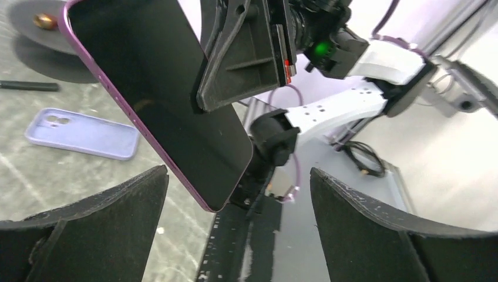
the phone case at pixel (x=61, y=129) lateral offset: Left: 302 mm
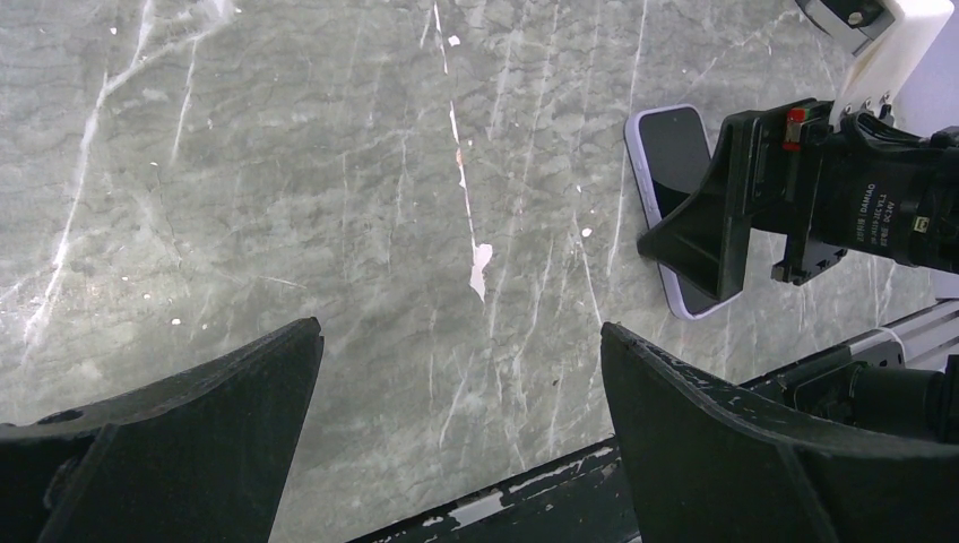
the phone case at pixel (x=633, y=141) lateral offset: Right: 113 mm
